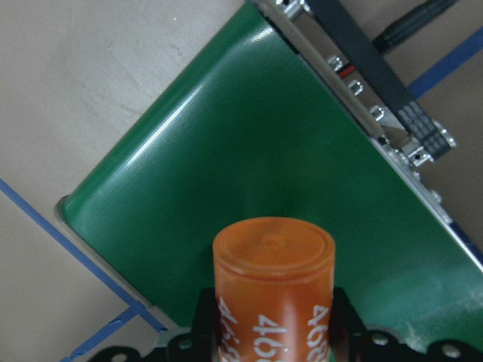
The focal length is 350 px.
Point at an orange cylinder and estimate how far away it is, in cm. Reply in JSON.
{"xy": [274, 262], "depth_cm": 12.3}
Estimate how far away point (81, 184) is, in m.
0.187
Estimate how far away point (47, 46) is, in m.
0.234
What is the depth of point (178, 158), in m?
0.168
